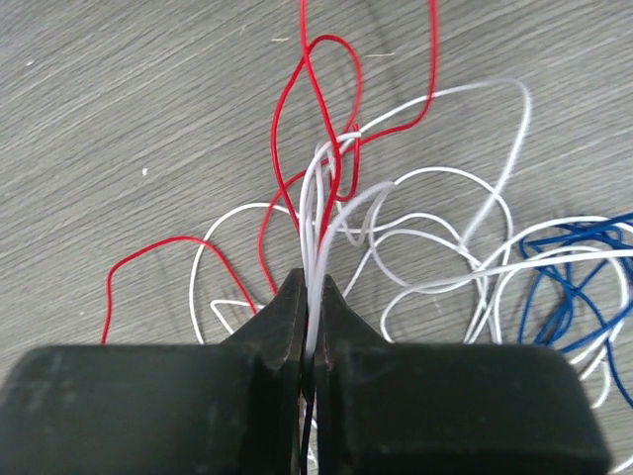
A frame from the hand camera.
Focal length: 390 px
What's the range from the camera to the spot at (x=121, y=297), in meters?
Roughly 0.212 m.
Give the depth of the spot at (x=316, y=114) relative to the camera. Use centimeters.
Roughly 17.9 cm.
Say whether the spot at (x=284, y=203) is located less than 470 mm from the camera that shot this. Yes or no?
Yes.
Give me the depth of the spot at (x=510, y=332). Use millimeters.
Roughly 171 mm.
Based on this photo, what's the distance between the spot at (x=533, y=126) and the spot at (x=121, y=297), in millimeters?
Roughly 220 mm.
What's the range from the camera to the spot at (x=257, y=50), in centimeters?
Roughly 18.2 cm.
